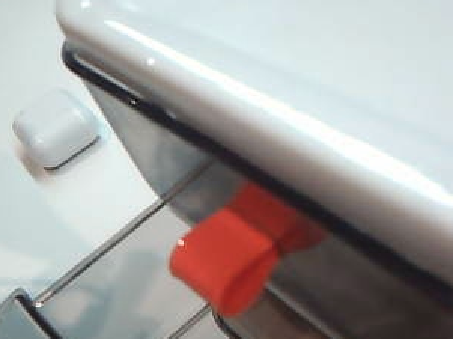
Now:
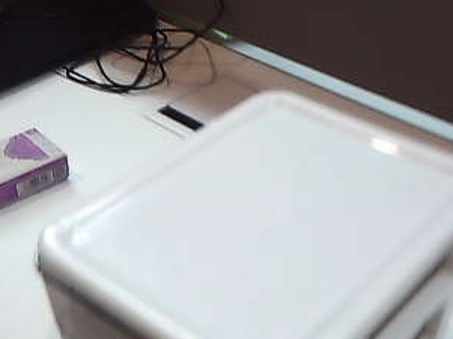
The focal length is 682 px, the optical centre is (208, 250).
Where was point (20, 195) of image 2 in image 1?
hidden
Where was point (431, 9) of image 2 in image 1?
out of view
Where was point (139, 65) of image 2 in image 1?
out of view
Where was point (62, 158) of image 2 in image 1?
out of view
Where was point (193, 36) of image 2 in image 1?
out of view
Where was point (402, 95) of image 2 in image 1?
out of view
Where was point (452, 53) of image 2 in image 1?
out of view
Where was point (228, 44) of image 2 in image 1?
out of view
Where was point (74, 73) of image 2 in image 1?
out of view
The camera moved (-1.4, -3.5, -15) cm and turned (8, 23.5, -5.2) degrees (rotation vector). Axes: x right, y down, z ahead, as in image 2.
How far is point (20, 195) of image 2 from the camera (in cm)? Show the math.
Match in image 1: hidden, so can't triangulate
Depth ≈ 54.5 cm
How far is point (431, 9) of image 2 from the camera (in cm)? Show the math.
Match in image 1: out of view, so can't triangulate
Depth ≈ 52.9 cm
